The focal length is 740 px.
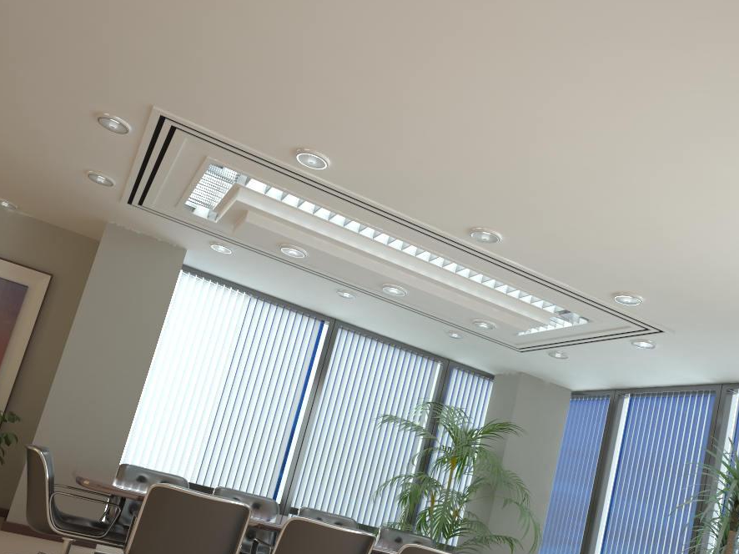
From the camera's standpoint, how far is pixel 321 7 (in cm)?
336

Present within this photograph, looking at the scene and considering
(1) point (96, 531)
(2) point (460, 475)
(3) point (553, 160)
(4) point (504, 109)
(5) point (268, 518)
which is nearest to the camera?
(4) point (504, 109)

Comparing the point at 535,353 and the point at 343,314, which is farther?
the point at 343,314

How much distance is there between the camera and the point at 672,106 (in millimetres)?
3350

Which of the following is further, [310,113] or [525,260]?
[525,260]

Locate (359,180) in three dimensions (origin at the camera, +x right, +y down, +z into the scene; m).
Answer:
(-0.06, -0.62, 4.94)

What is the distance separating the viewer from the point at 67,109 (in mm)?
5092

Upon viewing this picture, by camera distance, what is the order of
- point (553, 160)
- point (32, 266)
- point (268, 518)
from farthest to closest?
point (32, 266) > point (268, 518) > point (553, 160)

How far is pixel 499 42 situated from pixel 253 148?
83.1 inches

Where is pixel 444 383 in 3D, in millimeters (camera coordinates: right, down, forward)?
(949, 1348, 9245)

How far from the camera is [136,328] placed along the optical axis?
7.24 m

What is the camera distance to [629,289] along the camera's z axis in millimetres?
5502

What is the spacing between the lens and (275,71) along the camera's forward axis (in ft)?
13.0

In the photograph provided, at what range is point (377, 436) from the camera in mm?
8880

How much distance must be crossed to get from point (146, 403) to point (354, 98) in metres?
5.07

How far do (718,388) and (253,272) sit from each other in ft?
16.0

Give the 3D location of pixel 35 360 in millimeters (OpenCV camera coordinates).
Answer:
(-3477, 876, 7673)

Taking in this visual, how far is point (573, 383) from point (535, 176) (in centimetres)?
519

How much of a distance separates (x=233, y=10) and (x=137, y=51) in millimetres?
844

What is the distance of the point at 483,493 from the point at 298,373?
2.70 m

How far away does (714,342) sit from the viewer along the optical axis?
6.13 metres

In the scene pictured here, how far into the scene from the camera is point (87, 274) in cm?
805

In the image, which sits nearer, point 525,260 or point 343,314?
point 525,260
